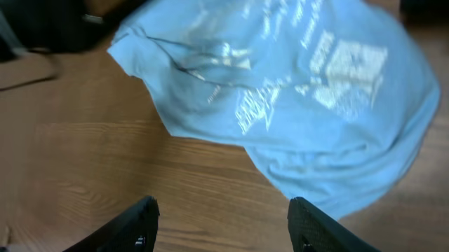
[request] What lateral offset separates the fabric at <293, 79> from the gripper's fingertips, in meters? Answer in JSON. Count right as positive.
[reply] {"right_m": 0.086}
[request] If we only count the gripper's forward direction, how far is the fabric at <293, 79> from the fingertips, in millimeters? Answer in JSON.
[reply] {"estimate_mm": 206}
